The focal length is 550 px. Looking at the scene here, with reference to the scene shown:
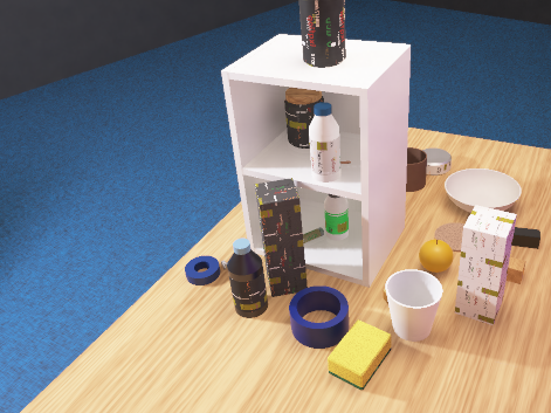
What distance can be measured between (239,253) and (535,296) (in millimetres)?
536

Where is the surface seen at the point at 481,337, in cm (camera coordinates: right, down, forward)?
(34.5, 21.8, 93.7)

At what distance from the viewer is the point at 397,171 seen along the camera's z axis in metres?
1.059

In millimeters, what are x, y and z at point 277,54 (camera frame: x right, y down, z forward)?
(5, -279, 997)

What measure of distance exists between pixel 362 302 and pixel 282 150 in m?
0.332

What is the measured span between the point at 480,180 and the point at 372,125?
512 millimetres

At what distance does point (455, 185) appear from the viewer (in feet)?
4.170

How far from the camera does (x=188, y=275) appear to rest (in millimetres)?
1109

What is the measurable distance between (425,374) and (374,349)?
0.088 m

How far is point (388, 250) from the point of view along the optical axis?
112.6 centimetres

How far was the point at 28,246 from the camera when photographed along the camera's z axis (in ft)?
7.876

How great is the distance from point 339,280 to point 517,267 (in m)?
0.327

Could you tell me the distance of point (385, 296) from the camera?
1019 mm

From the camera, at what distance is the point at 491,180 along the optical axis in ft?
4.161

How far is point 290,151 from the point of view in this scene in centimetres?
109.6

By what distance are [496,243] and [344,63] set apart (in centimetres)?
38.1

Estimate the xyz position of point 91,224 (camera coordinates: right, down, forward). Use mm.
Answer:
(-826, 77, 2494)

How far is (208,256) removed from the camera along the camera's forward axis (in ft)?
3.778
